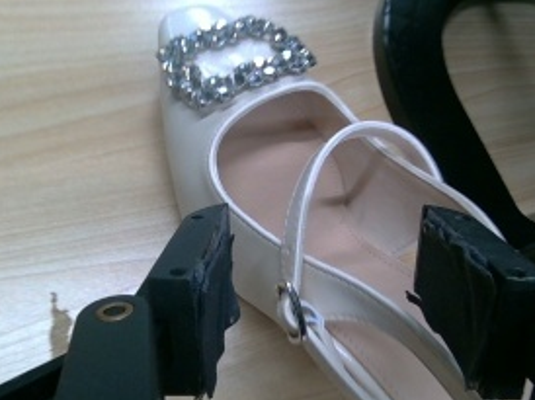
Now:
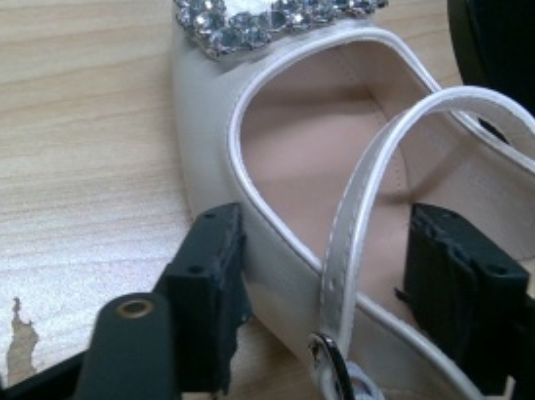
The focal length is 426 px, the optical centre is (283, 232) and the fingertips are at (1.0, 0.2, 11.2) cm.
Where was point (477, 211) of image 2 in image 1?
[390, 206]
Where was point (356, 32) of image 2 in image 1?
[294, 85]
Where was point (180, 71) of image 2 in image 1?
[168, 117]
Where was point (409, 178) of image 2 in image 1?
[344, 185]
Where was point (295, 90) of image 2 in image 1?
[256, 125]
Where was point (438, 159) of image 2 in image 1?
[361, 170]
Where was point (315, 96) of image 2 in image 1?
[272, 128]
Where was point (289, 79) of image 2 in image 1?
[251, 118]
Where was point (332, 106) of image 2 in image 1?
[285, 135]
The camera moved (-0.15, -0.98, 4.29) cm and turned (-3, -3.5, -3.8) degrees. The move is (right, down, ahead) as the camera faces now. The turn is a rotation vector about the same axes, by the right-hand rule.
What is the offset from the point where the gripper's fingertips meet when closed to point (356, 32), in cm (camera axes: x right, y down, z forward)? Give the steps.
Same point in image 1: (294, 85)
Lens distortion: small
Corrected for the turn = (294, 85) rotated by (3, 3.5, 3.8) degrees = (331, 61)
Parallax in y = 61 - 32 = 29 px
Pixels from centre = 61 - 232 = -171 px
Depth = (focal length * move down - pixels from centre * move ahead) / parallax = (426 * (-0.98) - (-171) * 4.29) / 29 = (-417.48 - (-733.59)) / 29 = 316.11 / 29 = 10.9 cm
Right of the camera = (x - centre x) * depth / focal length = (356 - 283) * 10.9 / 426 = 1.9 cm
Down from the camera = (y - centre y) * depth / focal length = (32 - 232) * 10.9 / 426 = -5.1 cm
From the fingertips = (right, down, depth) - fingertips = (1.9, -5.1, 10.9) - (1.0, 0.2, 11.2) = (0.9, -5.3, -0.3) cm
Is that point where the fingertips would close? no
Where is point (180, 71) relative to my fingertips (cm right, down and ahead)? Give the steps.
Same point in image 1: (168, 117)
Lens distortion: small
Corrected for the turn = (168, 117) rotated by (3, 3.5, 3.8) degrees = (202, 88)
Parallax in x = 202 - 180 = 22 px
Pixels from centre = 202 - 283 = -81 px
Depth = (focal length * move right - pixels from centre * move ahead) / parallax = (426 * (-0.15) - (-81) * 4.29) / 22 = (-63.9 - (-347.49)) / 22 = 283.59 / 22 = 12.9 cm
Right of the camera = (x - centre x) * depth / focal length = (180 - 283) * 12.9 / 426 = -3.1 cm
Down from the camera = (y - centre y) * depth / focal length = (71 - 232) * 12.9 / 426 = -4.9 cm
From the fingertips = (right, down, depth) - fingertips = (-3.1, -4.9, 12.9) - (1.0, 0.2, 11.2) = (-4.1, -5.1, 1.7) cm
Is that point where the fingertips would close? no
